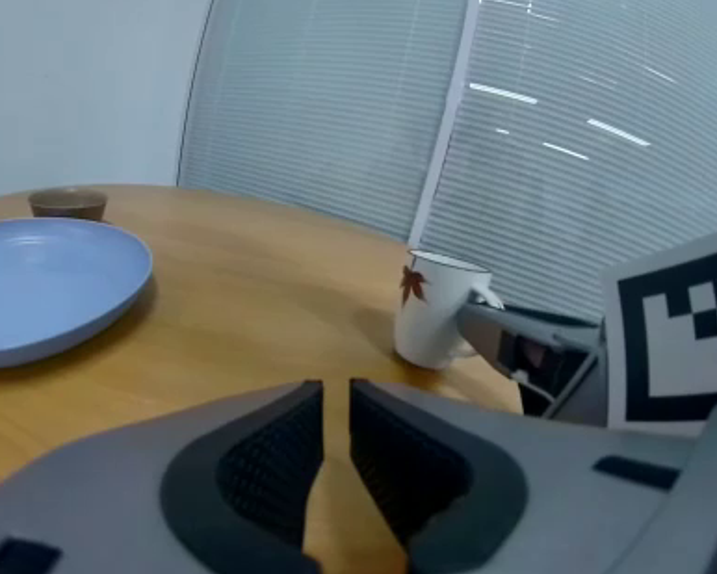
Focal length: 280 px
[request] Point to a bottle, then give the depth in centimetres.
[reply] not visible
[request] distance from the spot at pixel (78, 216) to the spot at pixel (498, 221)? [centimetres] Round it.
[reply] 86 centimeters
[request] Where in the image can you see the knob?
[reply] knob not visible
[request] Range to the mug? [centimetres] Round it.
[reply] 22 centimeters
